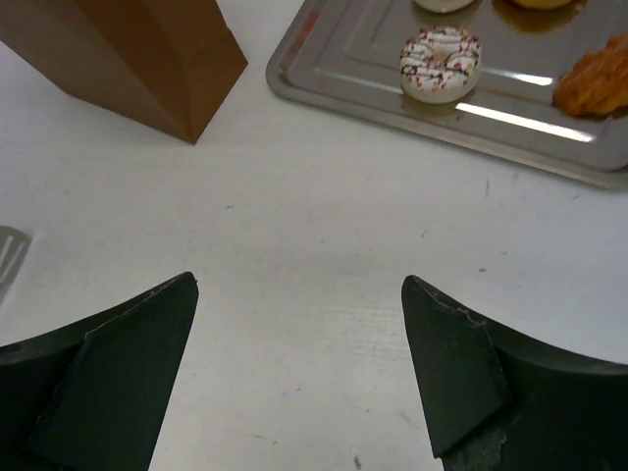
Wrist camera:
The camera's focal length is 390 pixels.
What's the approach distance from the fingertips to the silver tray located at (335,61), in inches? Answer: 11.9 in
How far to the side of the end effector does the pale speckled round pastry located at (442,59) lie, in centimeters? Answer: 11.3 cm right
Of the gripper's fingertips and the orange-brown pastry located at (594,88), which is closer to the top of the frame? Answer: the orange-brown pastry located at (594,88)
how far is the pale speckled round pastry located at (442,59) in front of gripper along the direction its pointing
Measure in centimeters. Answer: 24.2 cm
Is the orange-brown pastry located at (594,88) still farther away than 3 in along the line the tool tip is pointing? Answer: yes
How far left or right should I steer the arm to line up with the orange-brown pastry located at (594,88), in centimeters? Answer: 22.3 cm right
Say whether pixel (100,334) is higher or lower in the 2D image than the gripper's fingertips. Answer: lower
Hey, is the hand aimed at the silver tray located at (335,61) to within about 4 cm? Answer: no
